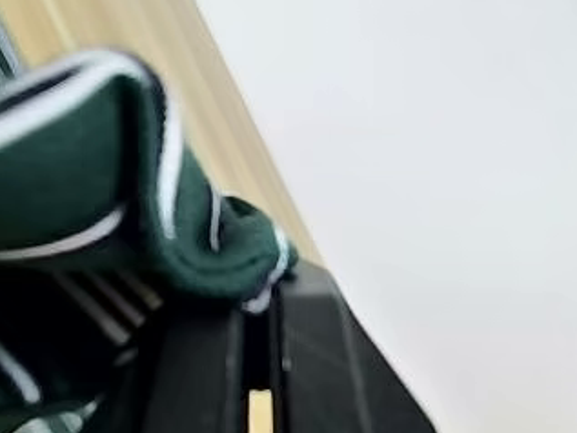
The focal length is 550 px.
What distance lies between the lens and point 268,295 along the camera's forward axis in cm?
7.5

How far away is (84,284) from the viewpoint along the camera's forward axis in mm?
81

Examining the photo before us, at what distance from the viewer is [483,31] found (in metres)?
0.601

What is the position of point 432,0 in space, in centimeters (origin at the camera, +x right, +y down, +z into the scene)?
(14.4, -22.1, 60.1)

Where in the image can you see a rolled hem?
(51, 159)

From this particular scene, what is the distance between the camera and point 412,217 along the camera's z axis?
0.659 meters

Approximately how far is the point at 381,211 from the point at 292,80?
0.599ft

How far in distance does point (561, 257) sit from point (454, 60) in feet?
0.796

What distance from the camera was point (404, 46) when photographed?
0.615m

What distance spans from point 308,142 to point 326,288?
0.588m

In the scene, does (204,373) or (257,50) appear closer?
(204,373)

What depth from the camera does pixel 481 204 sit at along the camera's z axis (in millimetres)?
647

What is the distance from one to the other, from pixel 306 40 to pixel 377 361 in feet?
1.971

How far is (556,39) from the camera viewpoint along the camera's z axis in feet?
1.947

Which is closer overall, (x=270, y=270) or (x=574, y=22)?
(x=270, y=270)

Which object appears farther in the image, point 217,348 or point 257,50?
point 257,50

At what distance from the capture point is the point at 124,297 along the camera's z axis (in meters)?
0.078

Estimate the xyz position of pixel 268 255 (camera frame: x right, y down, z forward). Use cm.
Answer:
(-0.3, 0.5, 7.7)
